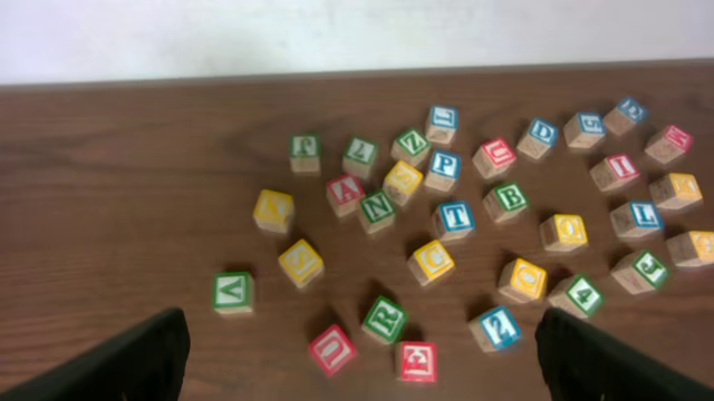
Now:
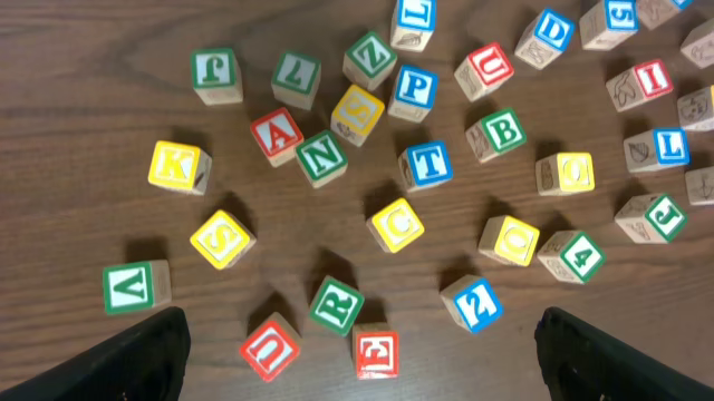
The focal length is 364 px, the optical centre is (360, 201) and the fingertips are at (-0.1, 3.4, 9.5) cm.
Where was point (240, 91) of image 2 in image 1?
[319, 164]
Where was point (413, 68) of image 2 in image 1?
[442, 152]
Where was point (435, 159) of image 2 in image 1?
[461, 213]
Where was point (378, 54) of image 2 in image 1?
[418, 141]
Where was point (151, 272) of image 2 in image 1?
[248, 280]
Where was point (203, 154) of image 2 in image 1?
[292, 201]
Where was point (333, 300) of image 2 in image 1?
[383, 313]
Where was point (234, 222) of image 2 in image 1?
[311, 248]
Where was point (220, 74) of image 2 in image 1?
[309, 149]
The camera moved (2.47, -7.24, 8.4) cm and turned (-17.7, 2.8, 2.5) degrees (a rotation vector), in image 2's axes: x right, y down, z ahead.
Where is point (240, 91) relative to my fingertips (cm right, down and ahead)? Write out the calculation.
In image 1: (319, 164)
Lens distortion: small
With the camera's turn undone = (319, 164) rotated by (17.7, -2.8, -2.5) degrees = (292, 44)
Parallax in x = 292 - 240 = 52 px
Pixels from centre = 292 - 360 = -68 px
Depth = (focal length * move right - pixels from centre * move ahead) / parallax = (364 * 2.47 - (-68) * 8.4) / 52 = (899.08 - (-571.2)) / 52 = 1470.28 / 52 = 28.3 cm
Right of the camera = (x - centre x) * depth / focal length = (240 - 360) * 28.3 / 364 = -9.3 cm
Down from the camera = (y - centre y) * depth / focal length = (91 - 201) * 28.3 / 364 = -8.6 cm
From the fingertips = (right, down, depth) - fingertips = (-9.3, -8.6, 28.3) - (-0.1, 3.4, 9.5) = (-9.2, -12.0, 18.8) cm
Between the fingers? no
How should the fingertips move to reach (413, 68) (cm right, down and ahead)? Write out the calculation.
In image 1: (442, 152)
Lens distortion: small
With the camera's turn undone = (442, 152) rotated by (17.7, -2.8, -2.5) degrees = (425, 26)
Parallax in y = 26 - 68 = -42 px
Pixels from centre = 26 - 201 = -175 px
Depth = (focal length * move down - pixels from centre * move ahead) / parallax = (364 * (-7.24) - (-175) * 8.4) / (-42) = (-2635.36 - (-1470)) / (-42) = -1165.36 / (-42) = 27.7 cm
Right of the camera = (x - centre x) * depth / focal length = (413 - 360) * 27.7 / 364 = 4.0 cm
Down from the camera = (y - centre y) * depth / focal length = (68 - 201) * 27.7 / 364 = -10.1 cm
From the fingertips = (right, down, depth) - fingertips = (4.0, -10.1, 27.7) - (-0.1, 3.4, 9.5) = (4.1, -13.5, 18.2) cm
Between the fingers? no
